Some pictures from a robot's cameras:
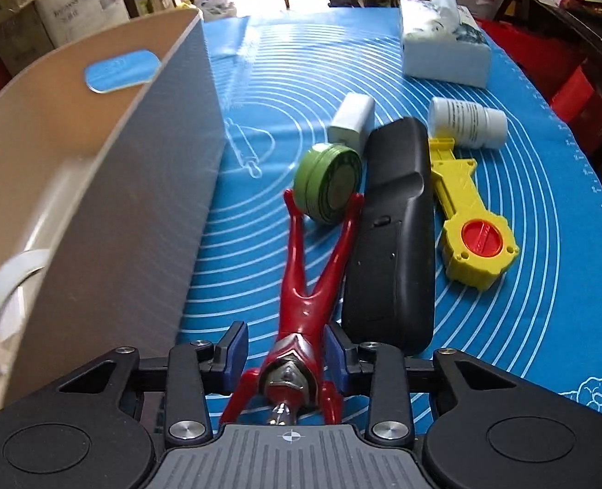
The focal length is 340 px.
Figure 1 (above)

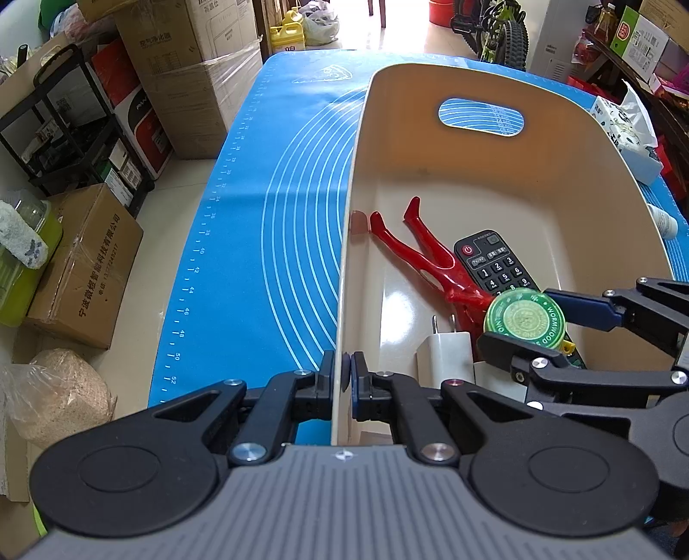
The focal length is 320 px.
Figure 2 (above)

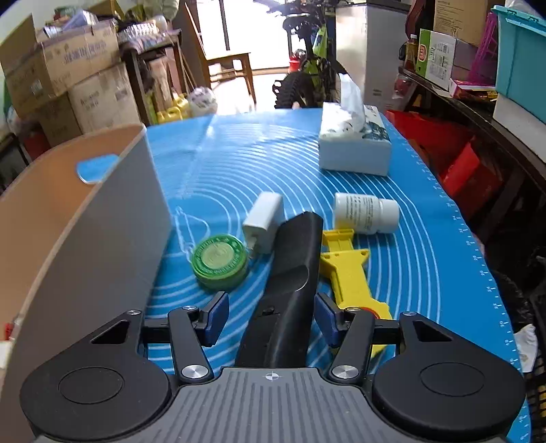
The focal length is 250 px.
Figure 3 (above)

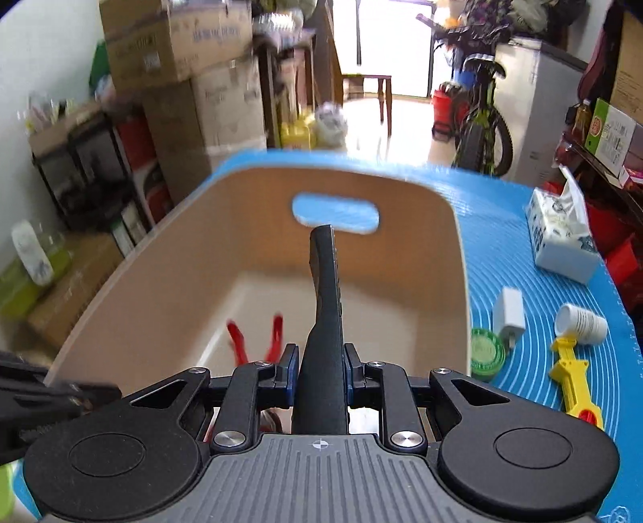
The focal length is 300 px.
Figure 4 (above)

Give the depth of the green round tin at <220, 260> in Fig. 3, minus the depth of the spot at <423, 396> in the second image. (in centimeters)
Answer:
12.7 centimetres
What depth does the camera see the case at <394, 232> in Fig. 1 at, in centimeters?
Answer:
17.6 centimetres
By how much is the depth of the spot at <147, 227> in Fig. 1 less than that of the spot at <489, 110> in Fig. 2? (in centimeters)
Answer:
22.0 centimetres
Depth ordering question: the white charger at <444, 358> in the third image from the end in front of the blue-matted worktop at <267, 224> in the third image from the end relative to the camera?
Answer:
yes
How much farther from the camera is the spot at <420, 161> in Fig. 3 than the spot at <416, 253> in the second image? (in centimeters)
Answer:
8.7 centimetres
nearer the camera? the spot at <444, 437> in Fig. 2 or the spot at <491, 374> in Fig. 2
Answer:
the spot at <444, 437> in Fig. 2
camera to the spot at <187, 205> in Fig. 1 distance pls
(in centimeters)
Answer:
18.9 centimetres
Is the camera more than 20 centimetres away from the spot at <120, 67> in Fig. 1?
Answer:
yes
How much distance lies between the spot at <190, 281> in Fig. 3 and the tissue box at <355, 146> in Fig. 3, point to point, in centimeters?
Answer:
23.7 centimetres
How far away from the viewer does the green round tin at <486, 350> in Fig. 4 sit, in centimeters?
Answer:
22.7 centimetres
